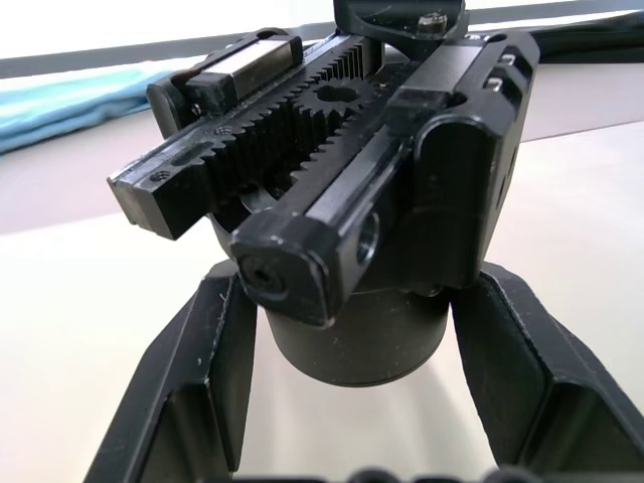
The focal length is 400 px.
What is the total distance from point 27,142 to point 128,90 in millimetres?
108

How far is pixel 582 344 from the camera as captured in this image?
0.061 m

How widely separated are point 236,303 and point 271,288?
2.1cm

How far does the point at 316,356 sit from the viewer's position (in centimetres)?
8.9

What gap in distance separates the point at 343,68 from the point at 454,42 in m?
0.021

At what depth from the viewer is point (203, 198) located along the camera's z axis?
6.1cm

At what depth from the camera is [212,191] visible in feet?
0.200

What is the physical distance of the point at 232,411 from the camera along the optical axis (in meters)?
0.067

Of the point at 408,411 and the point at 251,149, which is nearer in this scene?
the point at 251,149

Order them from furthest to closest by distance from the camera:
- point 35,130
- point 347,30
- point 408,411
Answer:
point 35,130, point 408,411, point 347,30

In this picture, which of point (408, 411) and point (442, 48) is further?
point (408, 411)

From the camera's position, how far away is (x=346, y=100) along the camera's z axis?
0.073 meters

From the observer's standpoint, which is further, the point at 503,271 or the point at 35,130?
the point at 35,130

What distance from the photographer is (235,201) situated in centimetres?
6.8

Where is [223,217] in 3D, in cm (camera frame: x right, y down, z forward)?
(-1.6, -0.4, 6.7)

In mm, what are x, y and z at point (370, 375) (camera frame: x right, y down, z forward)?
(11, 30, 90)

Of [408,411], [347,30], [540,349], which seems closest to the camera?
[540,349]

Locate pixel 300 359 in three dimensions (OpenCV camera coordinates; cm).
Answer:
(-0.5, 2.8, 9.4)

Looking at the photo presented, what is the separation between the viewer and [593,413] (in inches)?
2.16

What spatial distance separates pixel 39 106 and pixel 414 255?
43.8cm

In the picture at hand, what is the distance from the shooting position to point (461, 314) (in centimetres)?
8.6

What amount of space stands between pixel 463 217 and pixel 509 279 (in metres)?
0.025
